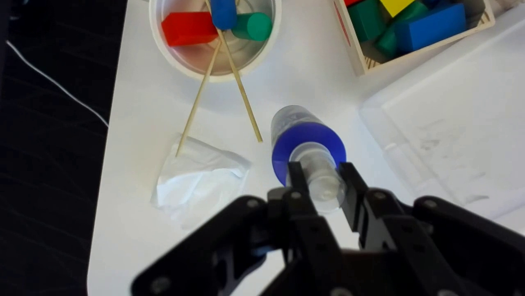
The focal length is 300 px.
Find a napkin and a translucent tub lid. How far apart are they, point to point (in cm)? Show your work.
Napkin: at (201, 184), depth ~ 41.3 cm
Translucent tub lid: at (459, 123), depth ~ 36.4 cm
Difference across the image ~ 33.2 cm
Depth difference = 41.3 - 36.4 = 4.9 cm
Distance = sqrt(difference across the image**2 + depth difference**2) = sqrt(33.2**2 + 4.9**2) = 33.6 cm
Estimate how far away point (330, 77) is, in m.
0.38
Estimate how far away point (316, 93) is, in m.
0.39
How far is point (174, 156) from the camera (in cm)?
41.3
